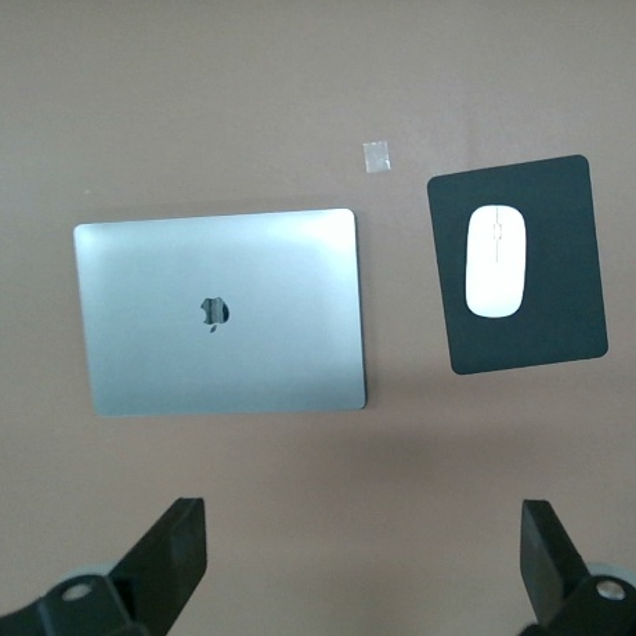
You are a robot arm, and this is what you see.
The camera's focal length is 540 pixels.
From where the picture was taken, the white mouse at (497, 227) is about 54.7 cm away.
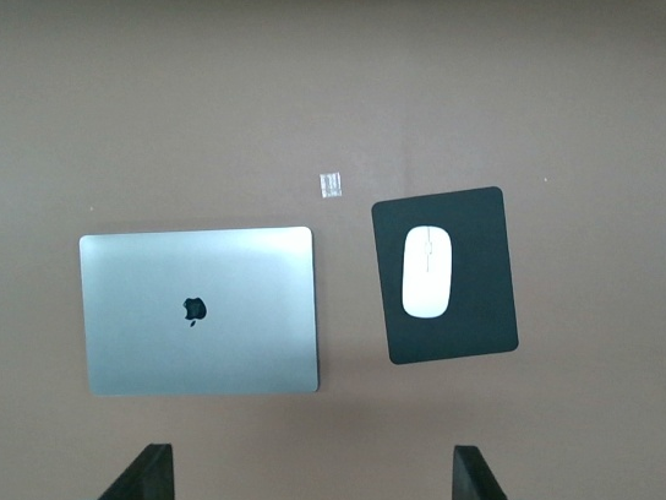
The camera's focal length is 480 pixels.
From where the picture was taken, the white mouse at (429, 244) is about 59.4 cm away.
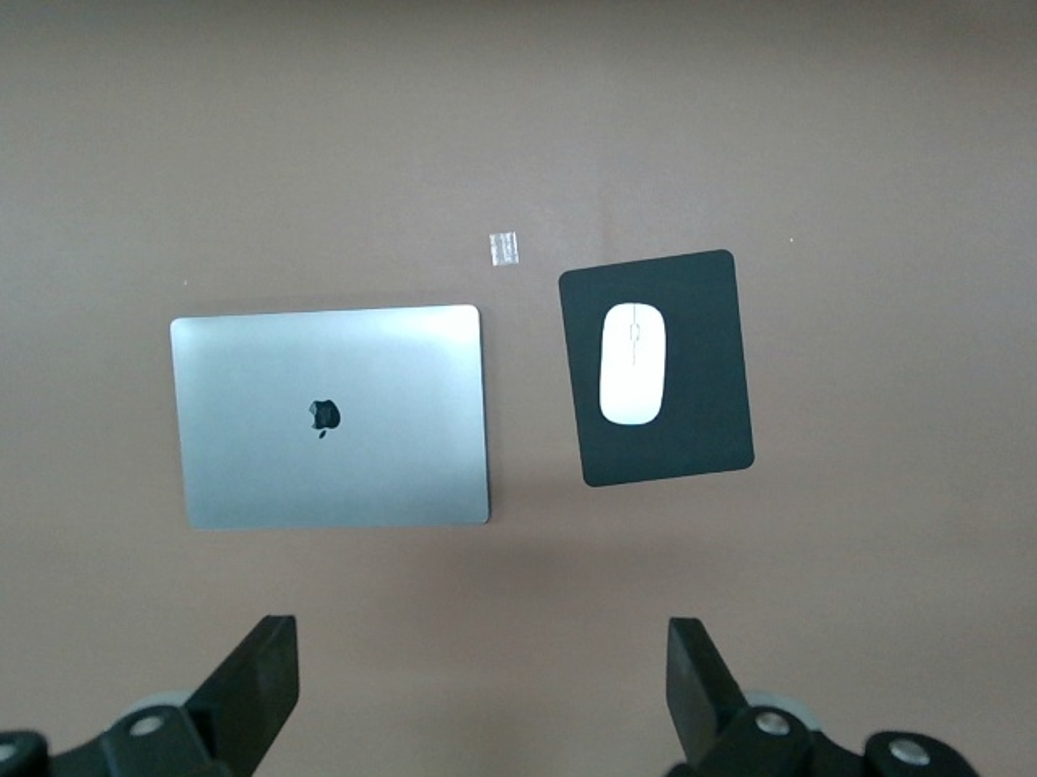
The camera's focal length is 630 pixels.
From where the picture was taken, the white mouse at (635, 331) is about 59.0 cm away.
